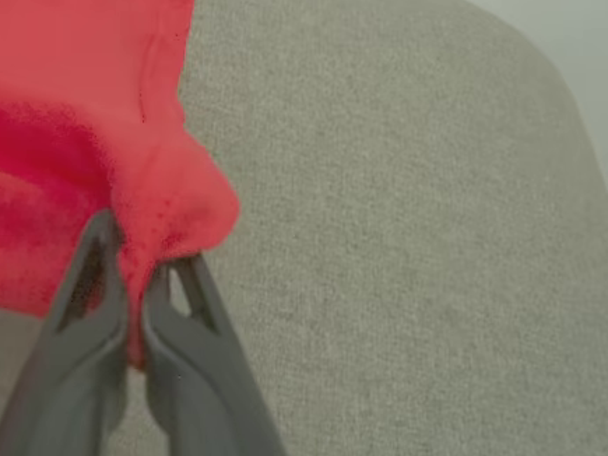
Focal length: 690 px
<question>Say whether point (228, 98) is located less than 200 millimeters from the camera that shot this. Write 1 for yes and 0 for no.</question>
<answer>0</answer>
<question>In this image, which is closer: point (492, 425) or point (436, 192)?</question>
<answer>Point (492, 425)</answer>
<question>In three-dimensional space, how far apart are point (492, 425) and point (549, 368)?</question>
<answer>~49 millimeters</answer>
<question>Determine whether point (461, 446) or point (549, 368) is closer to the camera.</question>
<answer>Point (461, 446)</answer>
